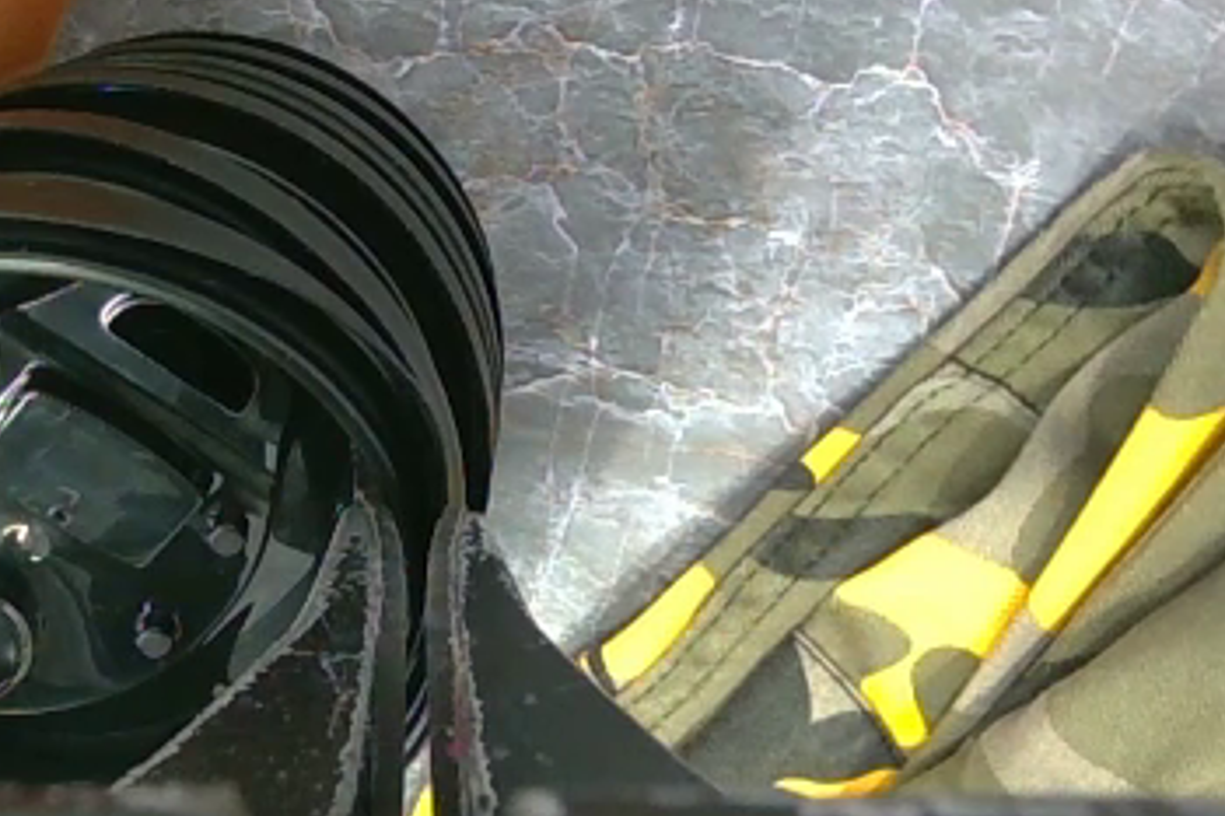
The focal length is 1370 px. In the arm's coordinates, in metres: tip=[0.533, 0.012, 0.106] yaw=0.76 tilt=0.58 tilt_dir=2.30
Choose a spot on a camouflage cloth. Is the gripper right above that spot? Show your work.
Camouflage cloth: pixel (1198, 516)
Where the gripper would land: (418, 325)
Offset right in the image ≈ 0.122 m
Offset up in the image ≈ -0.024 m
Image right, in the arm's axes = (cos(yaw), sin(yaw)) = (cos(0.76), sin(0.76)) = (0.725, 0.689)
Image up, in the arm's axes = (-sin(yaw), cos(yaw)) = (-0.689, 0.725)
Move = offset right × image right + offset up × image up = 0.122 × (0.725, 0.689) + (-0.024) × (-0.689, 0.725) = (0.105, 0.067) m
Target = tip + move = (0.533, 0.012) + (0.105, 0.067) = (0.638, 0.079) m
Length of the move = √(0.105² + 0.067²) = 0.125 m
Lined up (within 0.02 m)? 0.125 ≥ 0.02, so no
